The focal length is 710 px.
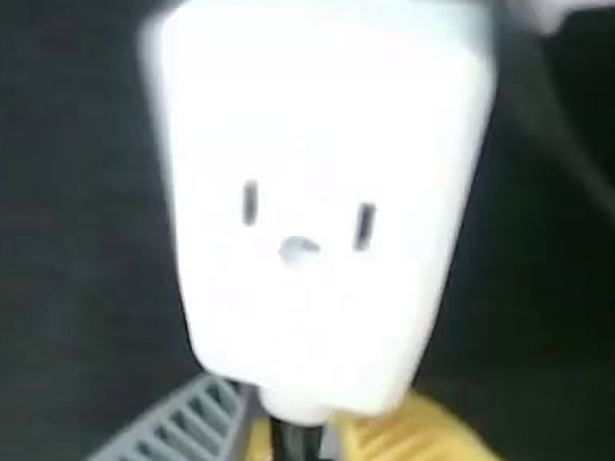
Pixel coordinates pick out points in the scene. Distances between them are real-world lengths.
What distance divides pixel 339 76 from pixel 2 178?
0.190ft

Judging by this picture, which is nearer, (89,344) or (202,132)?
(202,132)

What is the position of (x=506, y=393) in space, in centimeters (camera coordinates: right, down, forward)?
(3.5, 2.8, 12.2)

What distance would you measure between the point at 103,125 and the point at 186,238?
0.021 meters

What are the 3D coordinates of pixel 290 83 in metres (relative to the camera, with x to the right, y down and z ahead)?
(-0.002, -0.016, 0.079)

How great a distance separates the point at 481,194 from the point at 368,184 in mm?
24

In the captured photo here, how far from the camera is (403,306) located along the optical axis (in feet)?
0.307

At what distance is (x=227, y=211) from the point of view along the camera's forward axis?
0.296 feet

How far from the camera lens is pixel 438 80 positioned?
7.6cm

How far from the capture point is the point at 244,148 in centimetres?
8.5

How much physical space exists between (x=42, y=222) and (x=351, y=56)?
0.198 feet

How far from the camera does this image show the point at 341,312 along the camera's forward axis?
0.316 feet

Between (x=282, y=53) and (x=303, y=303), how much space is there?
0.034 meters

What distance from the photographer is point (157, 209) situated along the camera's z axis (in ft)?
0.355

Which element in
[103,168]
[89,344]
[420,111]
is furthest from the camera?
[89,344]

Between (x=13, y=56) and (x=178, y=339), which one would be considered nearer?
(x=13, y=56)

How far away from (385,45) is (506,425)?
0.080m

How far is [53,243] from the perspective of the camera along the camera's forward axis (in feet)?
0.375

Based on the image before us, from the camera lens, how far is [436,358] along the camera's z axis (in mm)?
120

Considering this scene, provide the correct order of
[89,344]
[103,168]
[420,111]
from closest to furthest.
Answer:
[420,111]
[103,168]
[89,344]

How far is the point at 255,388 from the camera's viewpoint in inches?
4.49

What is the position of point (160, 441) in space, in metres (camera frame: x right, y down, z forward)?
(-0.021, 0.030, 0.101)
